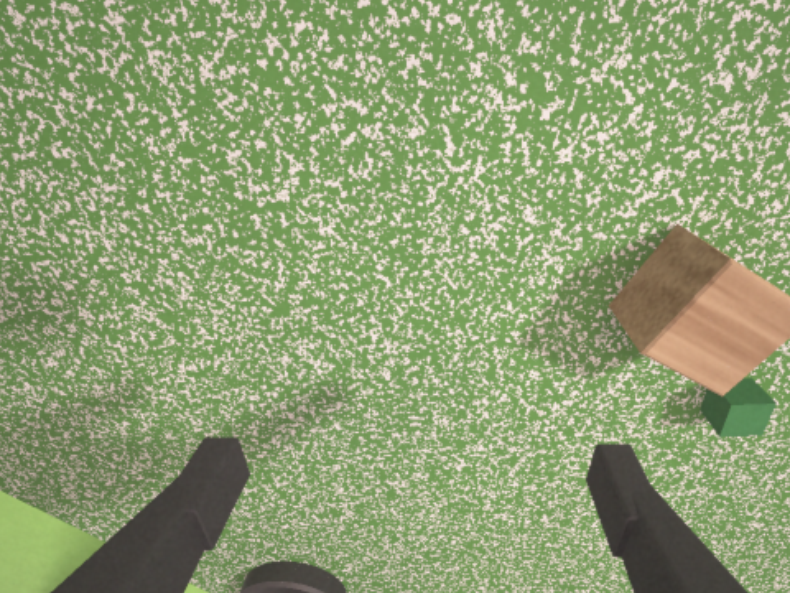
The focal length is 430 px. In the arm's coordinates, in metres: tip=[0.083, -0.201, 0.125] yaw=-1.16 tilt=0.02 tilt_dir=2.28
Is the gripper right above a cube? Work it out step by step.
Cube: pixel (705, 312)
Where the gripper would land: (432, 301)
Error right in the image: about 0.110 m
Error up in the image: about 0.022 m (measured in the arm's xy plane; from this camera angle, the point appears below the landing spot)
Image right, in the arm's axes = (cos(yaw), sin(yaw)) = (cos(-1.16), sin(-1.16)) = (0.399, -0.917)
Image up, in the arm's axes = (-sin(yaw), cos(yaw)) = (0.917, 0.399)
Move = error right * image right + error up * image up = 0.110 * (0.399, -0.917) + 0.022 * (0.917, 0.399) = (0.064, -0.092) m
Target = tip + move = (0.083, -0.201) + (0.064, -0.092) = (0.147, -0.293) m
Distance to move = sqrt(0.064^2 + (-0.092)^2) = 0.112 m
Lined up (within 0.02 m)? 0.112 >= 0.02, so no
